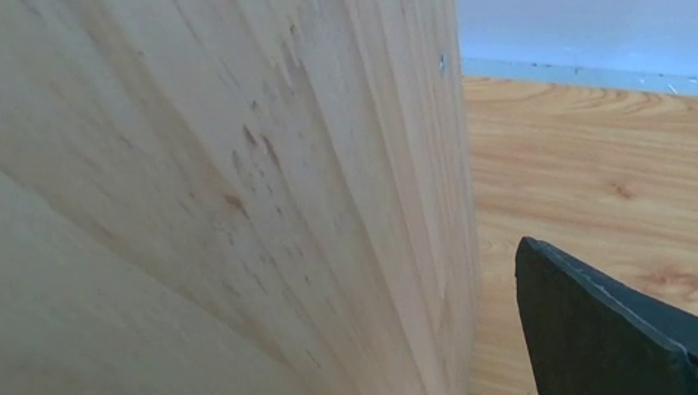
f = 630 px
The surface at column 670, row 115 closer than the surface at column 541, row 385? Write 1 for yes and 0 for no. 0
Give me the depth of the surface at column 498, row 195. 42.6 centimeters
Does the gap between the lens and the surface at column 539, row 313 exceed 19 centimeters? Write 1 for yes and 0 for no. 0
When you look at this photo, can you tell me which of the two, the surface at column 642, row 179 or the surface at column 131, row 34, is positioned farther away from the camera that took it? the surface at column 642, row 179
